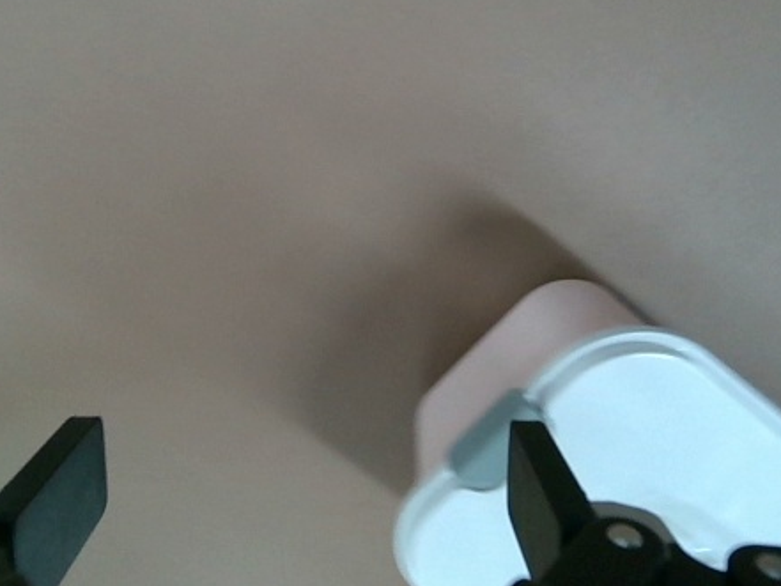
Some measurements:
1. Where does the box at pixel [698, 475] sit, left or right, with respect to the gripper? If it isn't there, say "null".
Right
2. Find a clip and give the pixel. If it isn't there, say "null".
[486, 438]
